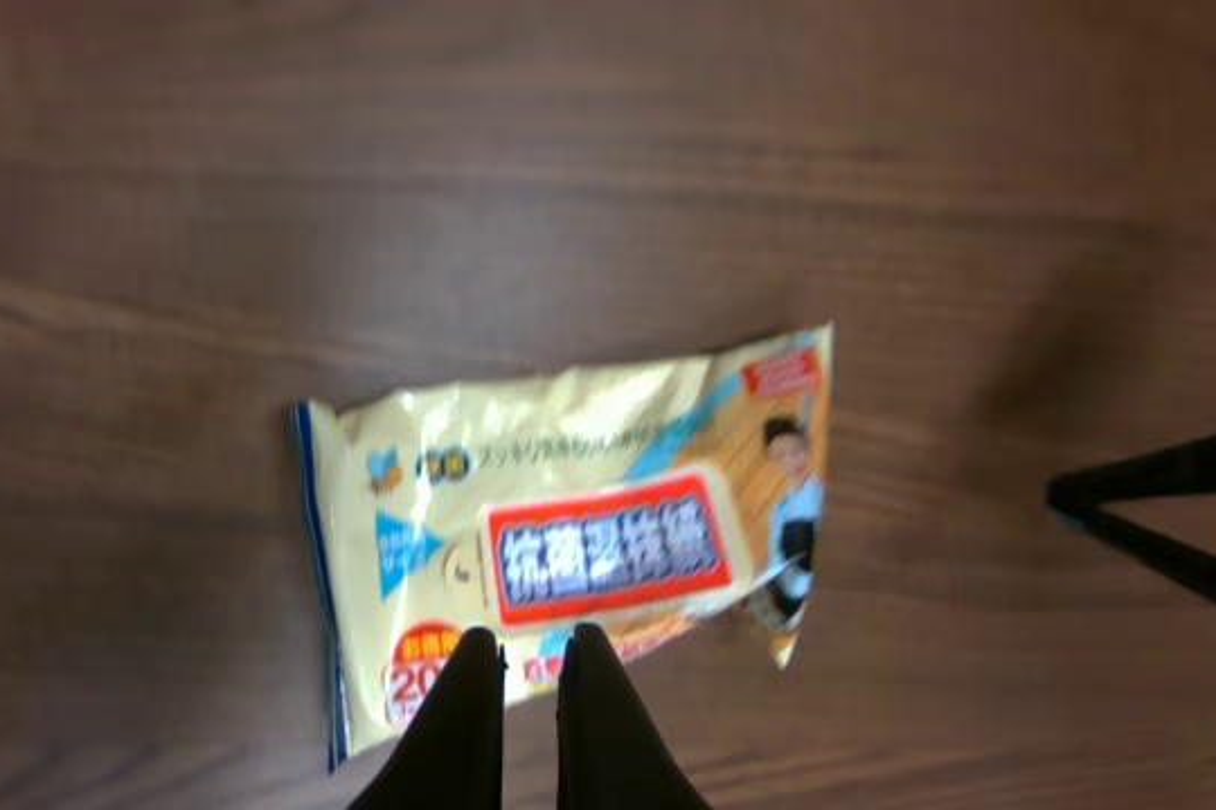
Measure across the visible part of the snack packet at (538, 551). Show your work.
Physical span ≈ 19.5 cm
Edge pixels: (319, 583), (821, 511)
Span in the image = √((821 − 319)² + (583 − 511)²) = 507 px
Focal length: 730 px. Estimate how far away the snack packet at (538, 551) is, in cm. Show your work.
Distance = focal length × physical span ÷ span in the image = 730 × 19.5 ÷ 507 = 28.1 cm
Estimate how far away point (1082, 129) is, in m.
0.355
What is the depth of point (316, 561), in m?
0.274
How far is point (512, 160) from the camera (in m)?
0.285
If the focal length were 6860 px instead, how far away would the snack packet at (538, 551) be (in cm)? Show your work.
Distance = focal length × physical span ÷ span in the image = 6860 × 19.5 ÷ 507 = 263.8 cm
